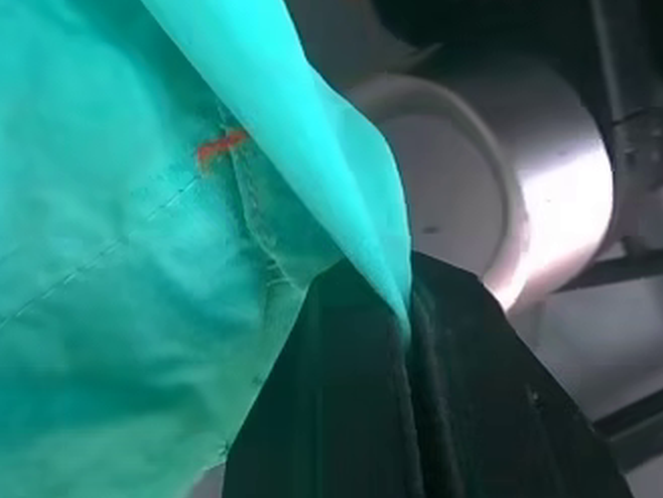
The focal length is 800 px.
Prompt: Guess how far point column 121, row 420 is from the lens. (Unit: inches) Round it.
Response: Approximately 4 inches.

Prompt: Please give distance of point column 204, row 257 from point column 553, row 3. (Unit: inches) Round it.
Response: Approximately 7 inches.

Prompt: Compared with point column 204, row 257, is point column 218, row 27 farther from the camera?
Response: No.

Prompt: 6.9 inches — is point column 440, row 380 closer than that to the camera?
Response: Yes.

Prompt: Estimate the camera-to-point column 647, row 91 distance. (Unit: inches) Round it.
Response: Approximately 9 inches.

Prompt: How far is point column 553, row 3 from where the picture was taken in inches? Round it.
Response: Approximately 9 inches.

